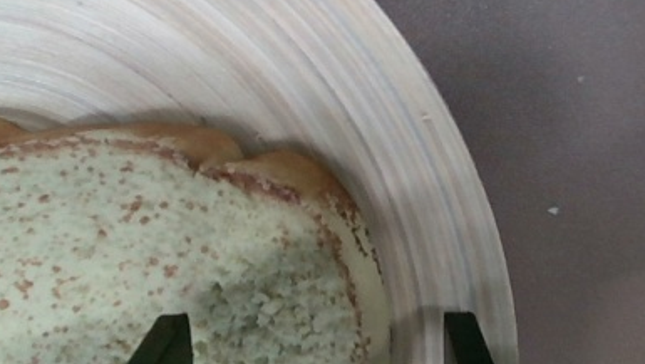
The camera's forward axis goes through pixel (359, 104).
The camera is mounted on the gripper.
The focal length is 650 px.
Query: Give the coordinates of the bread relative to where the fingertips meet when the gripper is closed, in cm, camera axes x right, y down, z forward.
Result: (-7.2, -2.3, -0.3)
